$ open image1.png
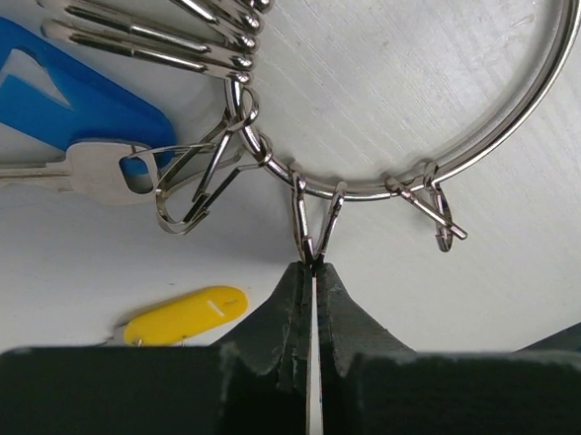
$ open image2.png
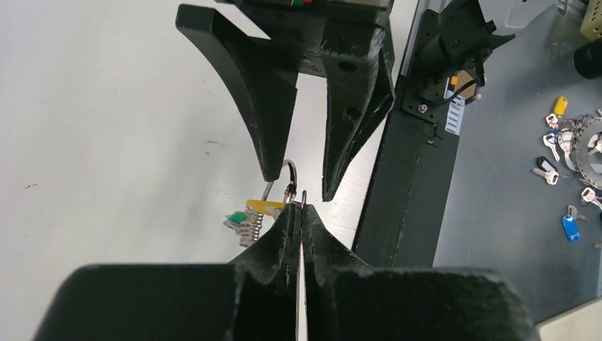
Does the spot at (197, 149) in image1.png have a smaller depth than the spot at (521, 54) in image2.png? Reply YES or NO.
YES
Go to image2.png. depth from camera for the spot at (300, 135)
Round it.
About 45cm
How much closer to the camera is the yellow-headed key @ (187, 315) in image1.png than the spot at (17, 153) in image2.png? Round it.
19cm
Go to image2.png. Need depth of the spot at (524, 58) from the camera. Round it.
About 58cm
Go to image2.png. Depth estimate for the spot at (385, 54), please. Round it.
About 13cm
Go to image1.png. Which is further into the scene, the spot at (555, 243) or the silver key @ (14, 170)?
The spot at (555, 243)
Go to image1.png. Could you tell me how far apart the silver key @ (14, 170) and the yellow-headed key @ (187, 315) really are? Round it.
About 8cm
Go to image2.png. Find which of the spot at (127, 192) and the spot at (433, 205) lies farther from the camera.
The spot at (433, 205)
